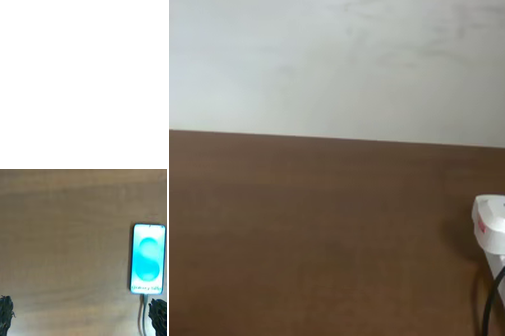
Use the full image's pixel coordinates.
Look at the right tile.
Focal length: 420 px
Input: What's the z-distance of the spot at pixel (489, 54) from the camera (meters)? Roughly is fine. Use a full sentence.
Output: From the lens, the spot at pixel (489, 54) is about 0.57 m away.
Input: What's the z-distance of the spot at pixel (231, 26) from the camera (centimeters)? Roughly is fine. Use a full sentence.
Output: The distance between the lens and the spot at pixel (231, 26) is 57 cm.
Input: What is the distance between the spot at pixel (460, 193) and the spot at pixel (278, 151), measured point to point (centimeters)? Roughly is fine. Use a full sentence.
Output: The straight-line distance between the spot at pixel (460, 193) and the spot at pixel (278, 151) is 25 cm.
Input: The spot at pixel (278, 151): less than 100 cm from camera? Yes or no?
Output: Yes.
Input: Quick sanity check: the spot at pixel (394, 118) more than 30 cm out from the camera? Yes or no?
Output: Yes.
